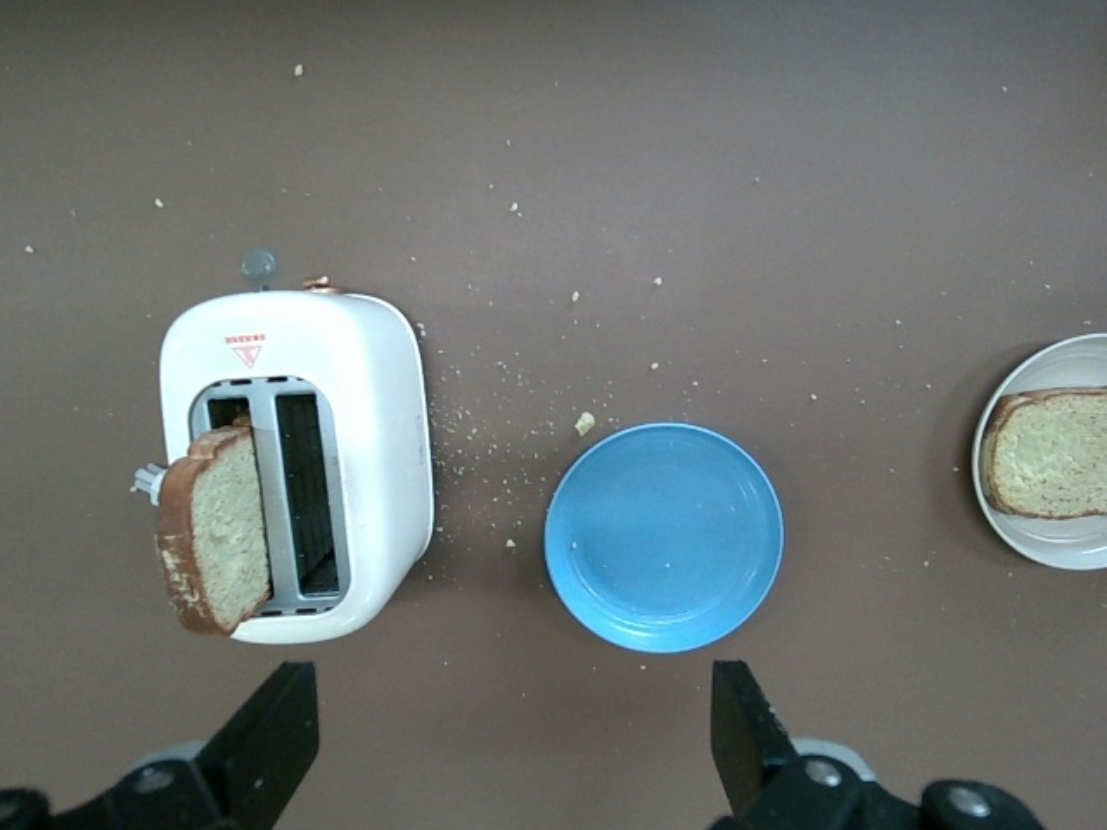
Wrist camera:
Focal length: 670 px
Is less or more of the toaster found on the photo's left half than on its right half?

more

Which direction, left or right, would you tug the toaster to get it nearer the middle of the image?

right

